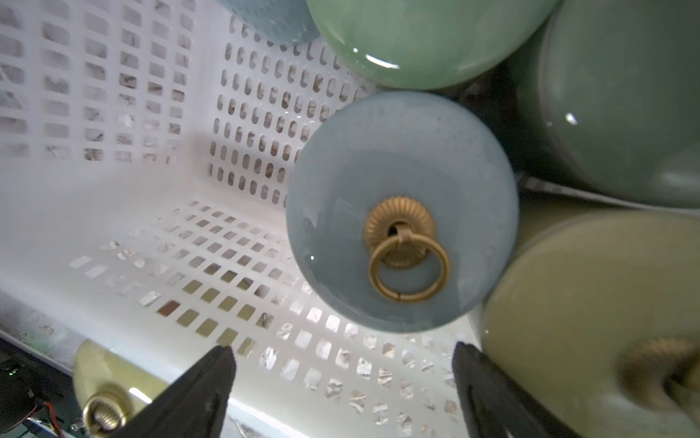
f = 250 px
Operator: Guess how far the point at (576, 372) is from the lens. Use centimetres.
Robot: Approximately 7.3 cm.
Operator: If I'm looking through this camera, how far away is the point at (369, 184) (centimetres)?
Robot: It's 7.6 cm away.
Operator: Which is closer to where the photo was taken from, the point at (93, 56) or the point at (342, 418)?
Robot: The point at (342, 418) is the nearer one.
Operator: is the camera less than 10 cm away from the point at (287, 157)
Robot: no
